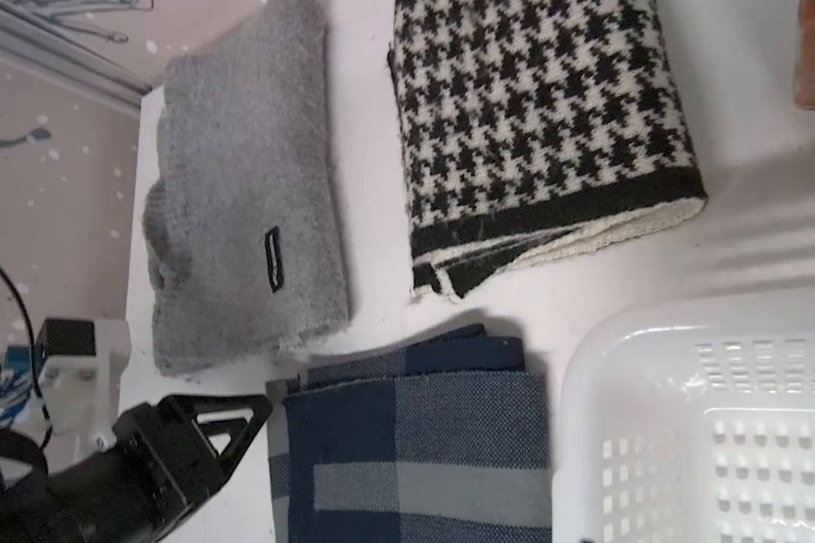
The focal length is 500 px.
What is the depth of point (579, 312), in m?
0.318
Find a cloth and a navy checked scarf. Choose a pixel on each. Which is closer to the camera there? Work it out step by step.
Cloth: pixel (242, 229), depth ≈ 43.4 cm
Navy checked scarf: pixel (406, 435), depth ≈ 34.7 cm
Compare the depths: 34.7 < 43.4
Closer: navy checked scarf
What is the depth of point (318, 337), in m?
0.416
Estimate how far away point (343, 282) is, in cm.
40.6
